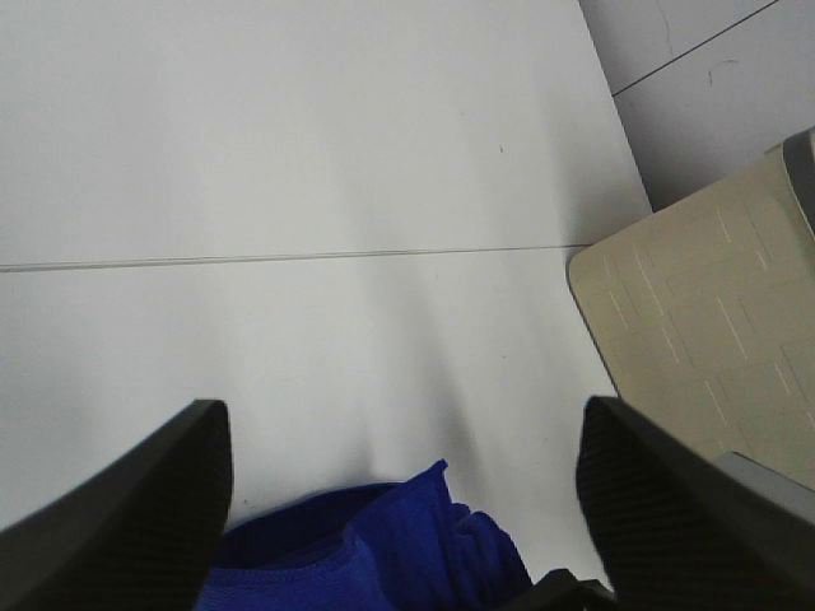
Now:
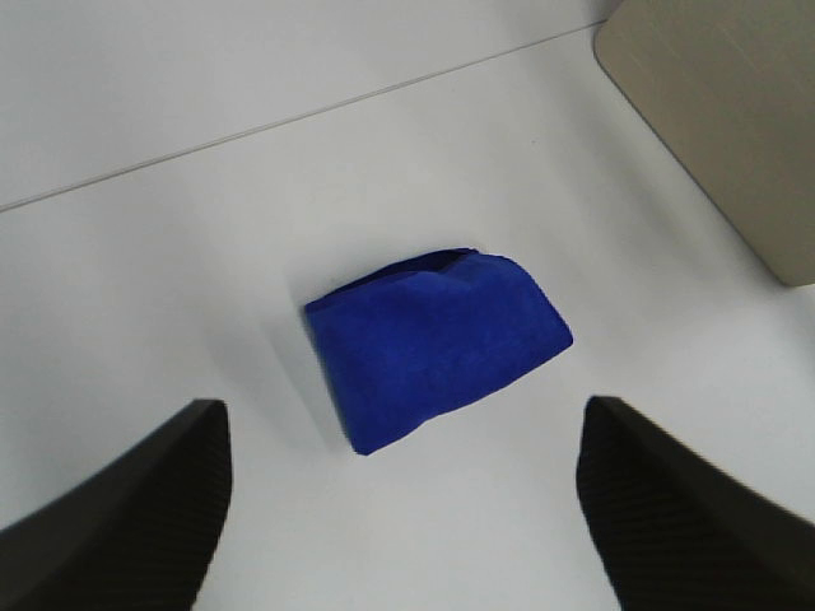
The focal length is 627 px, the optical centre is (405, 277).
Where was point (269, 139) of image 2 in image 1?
[221, 276]
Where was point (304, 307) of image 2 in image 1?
hidden
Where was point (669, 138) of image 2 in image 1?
[624, 386]
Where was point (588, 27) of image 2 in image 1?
[565, 247]
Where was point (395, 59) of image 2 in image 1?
[385, 222]
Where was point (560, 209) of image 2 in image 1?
[520, 443]
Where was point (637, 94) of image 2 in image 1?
[602, 333]
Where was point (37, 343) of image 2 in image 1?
out of view
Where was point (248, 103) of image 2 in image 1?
[208, 224]
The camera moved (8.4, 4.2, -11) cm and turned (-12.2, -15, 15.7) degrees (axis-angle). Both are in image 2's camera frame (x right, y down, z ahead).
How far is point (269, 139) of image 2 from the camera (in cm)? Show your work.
Match in image 1: (221, 276)
Lens distortion: small
Without the rotation = (221, 276) rotated by (12.2, 15, -15.7) degrees = (376, 171)
Shift in x = 376 - 269 = 107 px
Pixels from centre = 376 - 405 = -29 px
Depth = (focal length · move right - pixels from centre · move ahead) / shift = (627 · 8.4 - (-29) · (-11)) / 107 = (5266.8 - 319) / 107 = 4947.8 / 107 = 46.2 cm
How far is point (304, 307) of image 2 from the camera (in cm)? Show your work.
Match in image 1: hidden, so can't triangulate
Estimated depth ≈ 43.3 cm
